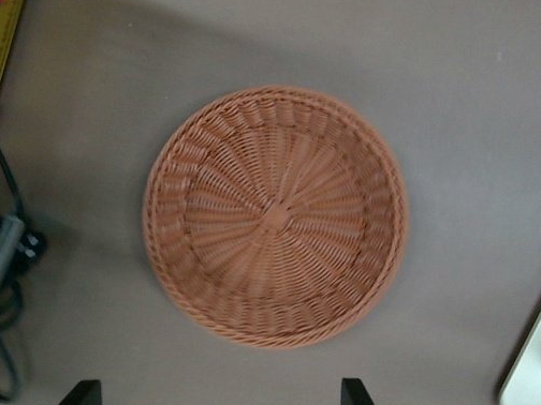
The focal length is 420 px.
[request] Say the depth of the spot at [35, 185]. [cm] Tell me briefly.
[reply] The distance between the lens and the spot at [35, 185] is 52.1 centimeters.
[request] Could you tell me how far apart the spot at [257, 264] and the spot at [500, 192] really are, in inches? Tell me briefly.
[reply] The 3D distance between the spot at [257, 264] and the spot at [500, 192] comes to 12.4 inches.
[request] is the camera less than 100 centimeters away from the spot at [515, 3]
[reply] Yes.
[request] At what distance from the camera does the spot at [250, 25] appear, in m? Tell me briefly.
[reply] The distance from the camera to the spot at [250, 25] is 0.505 meters.
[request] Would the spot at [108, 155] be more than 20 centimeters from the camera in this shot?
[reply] Yes.
